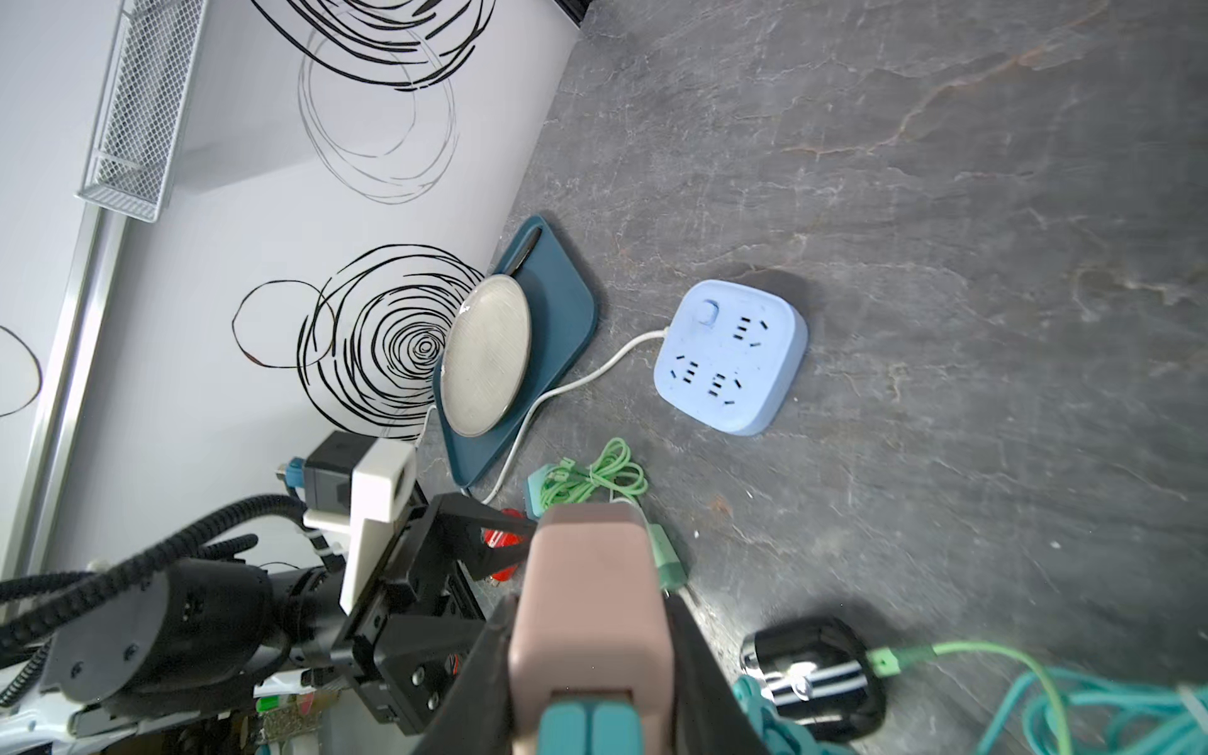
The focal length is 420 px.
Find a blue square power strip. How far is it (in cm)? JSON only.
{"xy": [736, 341], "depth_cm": 30.5}
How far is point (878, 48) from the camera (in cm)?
30.5
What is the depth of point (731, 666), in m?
0.294
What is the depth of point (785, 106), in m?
0.348
